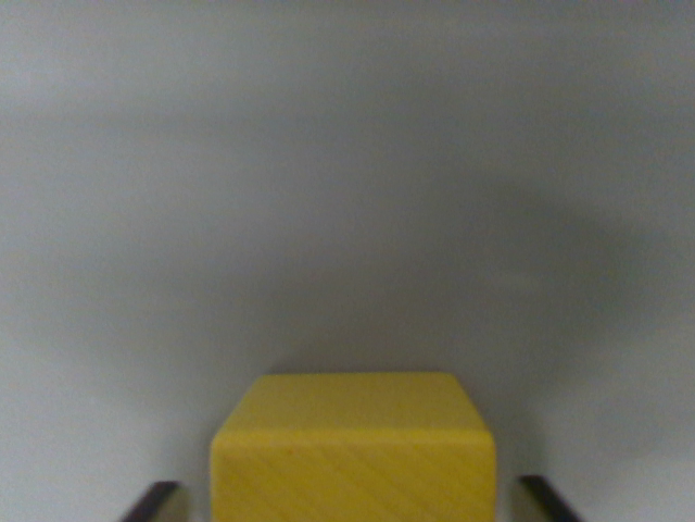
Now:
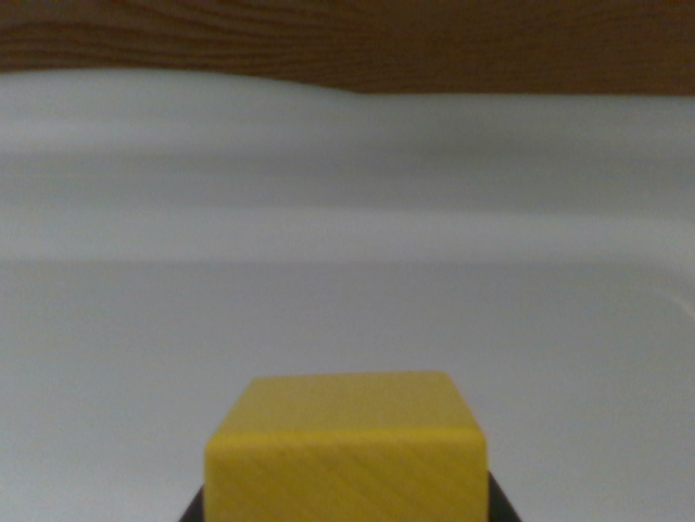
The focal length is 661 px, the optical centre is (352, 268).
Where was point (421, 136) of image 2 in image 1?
out of view
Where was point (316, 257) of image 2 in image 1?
[296, 103]
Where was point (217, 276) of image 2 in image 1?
[79, 145]
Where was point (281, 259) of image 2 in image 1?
[220, 107]
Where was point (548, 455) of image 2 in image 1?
out of view
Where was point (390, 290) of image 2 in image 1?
[457, 179]
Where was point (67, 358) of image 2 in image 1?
out of view
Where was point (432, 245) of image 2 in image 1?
[553, 76]
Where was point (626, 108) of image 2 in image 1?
out of view
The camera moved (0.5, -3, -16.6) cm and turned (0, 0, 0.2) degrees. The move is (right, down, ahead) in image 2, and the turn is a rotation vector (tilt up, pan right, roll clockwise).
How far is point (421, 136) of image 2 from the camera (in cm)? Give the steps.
Same point in image 1: out of view, so can't triangulate
Estimated depth ≈ 19.1 cm
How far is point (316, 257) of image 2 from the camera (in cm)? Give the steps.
Same point in image 1: (296, 103)
Lens distortion: small
Corrected for the turn = (296, 103) rotated by (0, 0, -0.2) degrees = (295, 103)
Disparity in y = 103 − 257 = -154 px
Pixels from centre = 103 − 268 = -165 px
Depth = (focal length × move down − pixels from centre × move ahead) / disparity = (661 × (-3) − (-165) × (-16.6)) / (-154) = (-1983 − 2739) / (-154) = -4722 / (-154) = 30.7 cm
